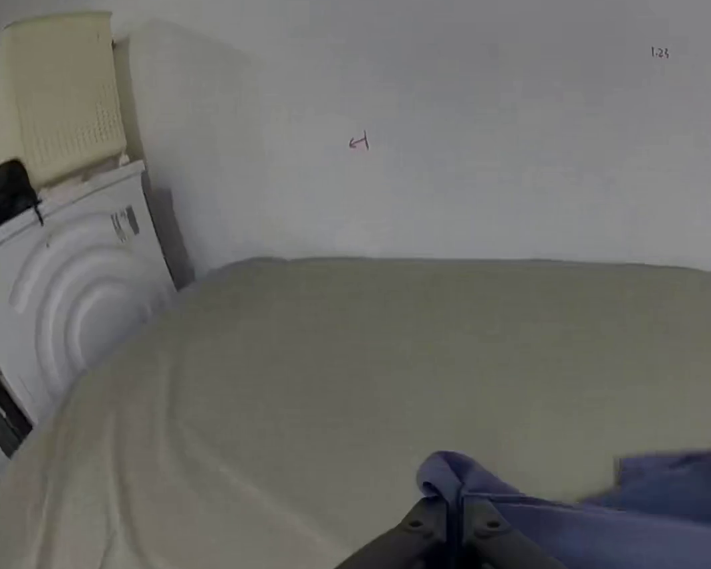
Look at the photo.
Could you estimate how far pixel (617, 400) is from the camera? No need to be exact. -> Approximately 13 inches.
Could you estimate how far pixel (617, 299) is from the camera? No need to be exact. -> Approximately 21 inches.
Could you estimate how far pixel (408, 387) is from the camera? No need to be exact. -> Approximately 17 inches.
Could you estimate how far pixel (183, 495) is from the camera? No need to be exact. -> Approximately 13 inches.
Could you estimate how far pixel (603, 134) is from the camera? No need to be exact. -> Approximately 24 inches.
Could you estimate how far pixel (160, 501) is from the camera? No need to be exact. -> Approximately 13 inches.
